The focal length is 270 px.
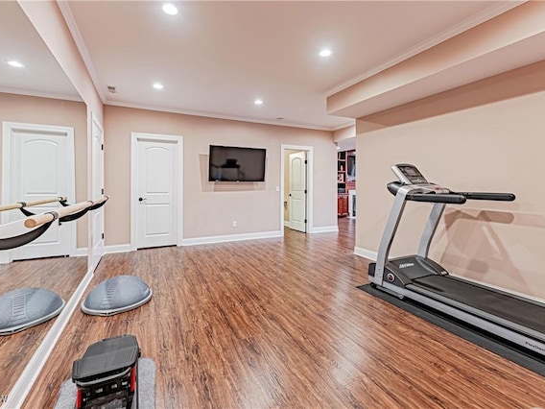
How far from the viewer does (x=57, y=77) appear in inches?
84.1

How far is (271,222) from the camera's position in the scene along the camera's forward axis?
6.37 meters

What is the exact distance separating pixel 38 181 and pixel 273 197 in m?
4.71

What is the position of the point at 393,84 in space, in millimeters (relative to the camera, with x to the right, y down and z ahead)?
(1472, -1458, 3362)

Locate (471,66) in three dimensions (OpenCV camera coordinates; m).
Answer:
(1.97, -1.37, 2.77)

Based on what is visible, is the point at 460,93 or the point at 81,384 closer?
the point at 81,384

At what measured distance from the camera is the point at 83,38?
108 inches

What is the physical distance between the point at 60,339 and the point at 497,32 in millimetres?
4424

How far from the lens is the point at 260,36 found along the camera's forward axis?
109 inches

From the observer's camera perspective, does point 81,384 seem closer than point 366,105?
Yes

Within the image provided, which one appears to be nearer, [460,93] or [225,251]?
[460,93]

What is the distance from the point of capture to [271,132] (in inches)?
247

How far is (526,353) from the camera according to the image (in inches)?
78.9

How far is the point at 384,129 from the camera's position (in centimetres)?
429

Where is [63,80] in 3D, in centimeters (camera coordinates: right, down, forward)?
(-182, -108, 227)

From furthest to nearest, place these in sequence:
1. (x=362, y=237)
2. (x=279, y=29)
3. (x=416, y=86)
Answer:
(x=362, y=237)
(x=416, y=86)
(x=279, y=29)

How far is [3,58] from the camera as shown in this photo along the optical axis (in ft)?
5.05

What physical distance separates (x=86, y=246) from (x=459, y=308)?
12.9ft

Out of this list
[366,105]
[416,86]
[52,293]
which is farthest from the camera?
[366,105]

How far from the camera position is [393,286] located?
2954 millimetres

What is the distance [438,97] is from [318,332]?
3.25 metres

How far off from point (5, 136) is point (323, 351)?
2537 mm

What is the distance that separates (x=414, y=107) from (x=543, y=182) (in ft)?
5.66
